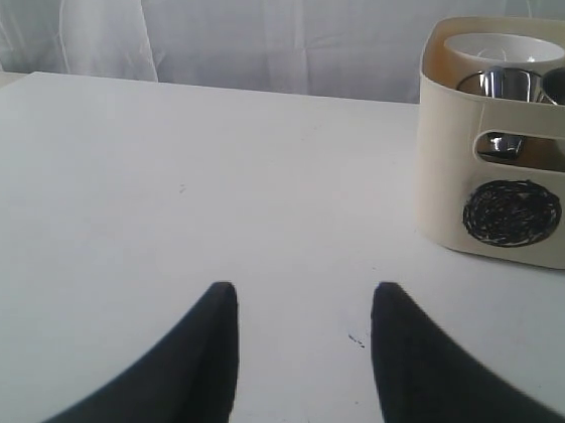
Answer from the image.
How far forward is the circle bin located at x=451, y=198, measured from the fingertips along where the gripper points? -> Around 26.3 cm forward.
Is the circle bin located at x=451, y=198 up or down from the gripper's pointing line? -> You'd move down.
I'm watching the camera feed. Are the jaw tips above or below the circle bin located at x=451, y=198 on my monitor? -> The jaw tips appear below the circle bin located at x=451, y=198 in the photo.
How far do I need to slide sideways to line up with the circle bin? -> I'd say 11.9 cm to the right.
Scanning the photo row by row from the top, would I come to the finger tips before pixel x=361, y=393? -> Yes.
